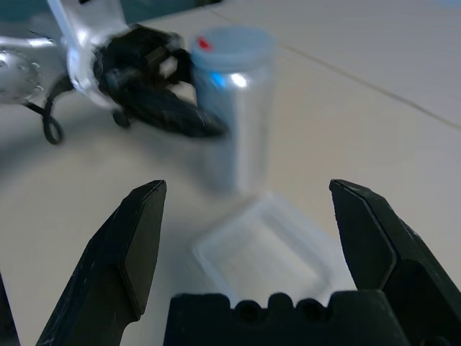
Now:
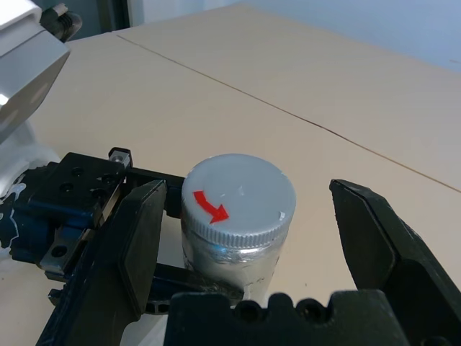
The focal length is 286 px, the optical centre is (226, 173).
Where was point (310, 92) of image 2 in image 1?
[398, 63]
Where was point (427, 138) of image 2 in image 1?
out of view
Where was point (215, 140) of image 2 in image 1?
[286, 101]
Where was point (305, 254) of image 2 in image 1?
hidden
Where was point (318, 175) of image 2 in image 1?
[388, 141]
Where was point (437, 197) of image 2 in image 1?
out of view
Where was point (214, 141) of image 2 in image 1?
[286, 103]
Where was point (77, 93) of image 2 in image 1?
hidden
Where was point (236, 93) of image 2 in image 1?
[315, 61]
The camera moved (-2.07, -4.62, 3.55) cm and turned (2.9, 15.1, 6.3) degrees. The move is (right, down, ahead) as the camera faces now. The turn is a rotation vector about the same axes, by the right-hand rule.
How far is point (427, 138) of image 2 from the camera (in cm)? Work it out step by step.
Match in image 1: out of view, so can't triangulate
Depth by eye ≈ 52.5 cm
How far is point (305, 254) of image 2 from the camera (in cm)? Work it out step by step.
Match in image 1: hidden, so can't triangulate
Depth by eye ≈ 32.0 cm
